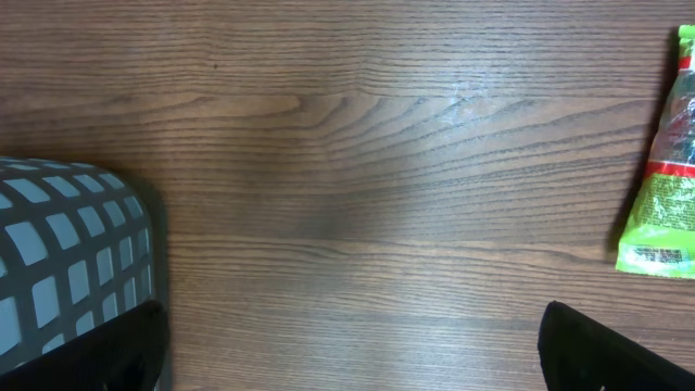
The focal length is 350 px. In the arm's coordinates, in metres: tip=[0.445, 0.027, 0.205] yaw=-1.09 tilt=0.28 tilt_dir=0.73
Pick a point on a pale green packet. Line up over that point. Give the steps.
Pale green packet: at (657, 240)
Spot straight below the gripper: (364, 191)
Gap right in the image ≈ 0.226 m
Gap up in the image ≈ -0.029 m
Image right, in the arm's axes = (cos(yaw), sin(yaw)) = (cos(-1.09), sin(-1.09)) = (0.462, -0.887)
Image up, in the arm's axes = (-sin(yaw), cos(yaw)) = (0.887, 0.462)
Move = gap right × image right + gap up × image up = 0.226 × (0.462, -0.887) + (-0.029) × (0.887, 0.462) = (0.079, -0.214) m
New position = tip + move = (0.445, 0.027) + (0.079, -0.214) = (0.524, -0.187) m
Length of the move = √(0.079² + (-0.214)²) = 0.228 m
Lined up already (within 0.02 m)? 0.228 ≥ 0.02, so no
